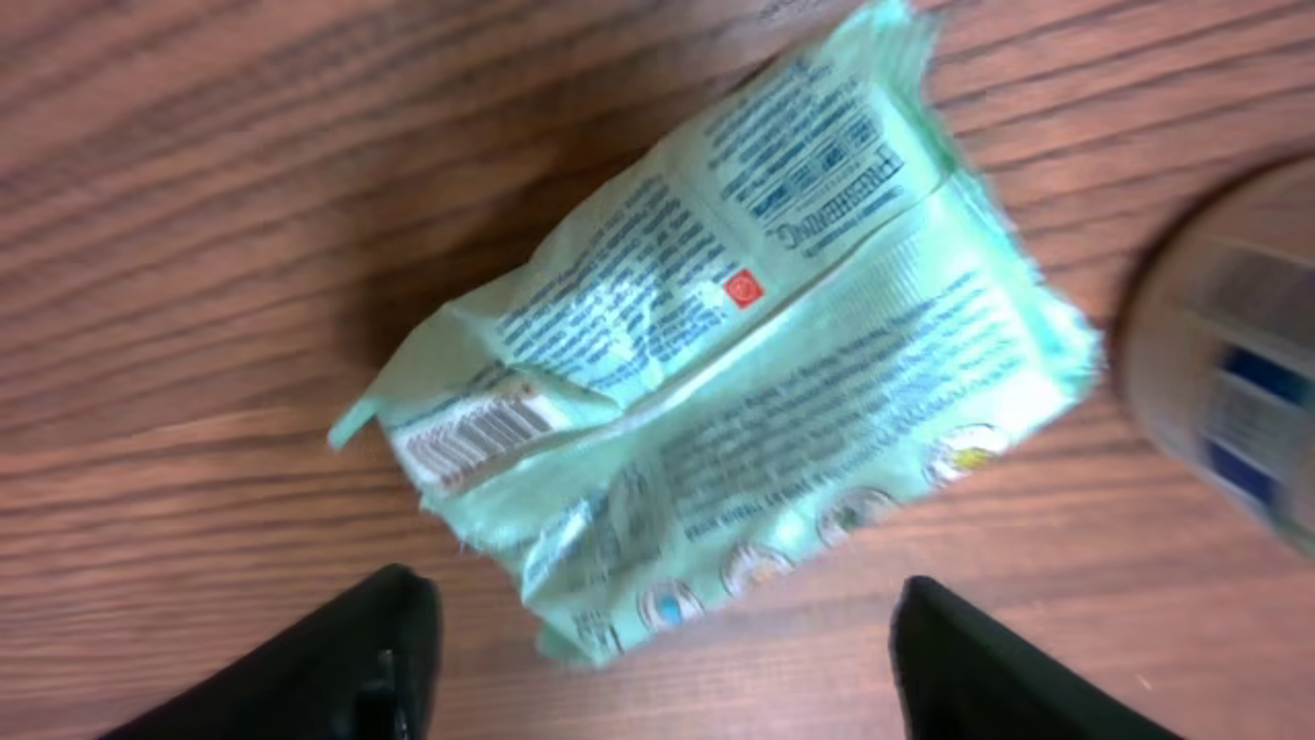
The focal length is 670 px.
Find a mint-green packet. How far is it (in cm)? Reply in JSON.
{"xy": [777, 338], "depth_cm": 10.8}
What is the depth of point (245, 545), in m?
0.159
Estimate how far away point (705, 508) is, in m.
0.119
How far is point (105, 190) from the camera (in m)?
0.125
